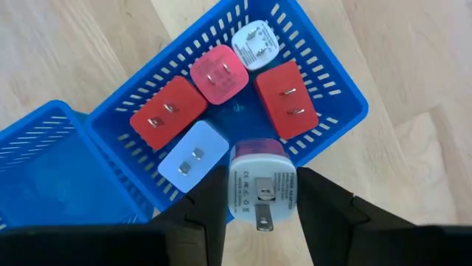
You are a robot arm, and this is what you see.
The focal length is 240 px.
<question>The white plug adapter located at (254,43) — how wide is it in reality, in cm?</question>
<answer>About 2.8 centimeters</answer>
<question>The red adapter located at (175,106) — how wide is it in reality, in cm?</question>
<answer>About 2.7 centimeters</answer>
<question>What's the overall length of the red adapter located at (175,106), in cm?</question>
<answer>About 4.6 centimeters</answer>
<question>Depth estimate for the white plug adapter located at (254,43), please. [cm]</question>
<answer>About 16.2 centimeters</answer>
<question>How far is the red adapter located at (175,106) from where the picture was taken, in cm?</question>
<answer>About 15.0 centimeters</answer>
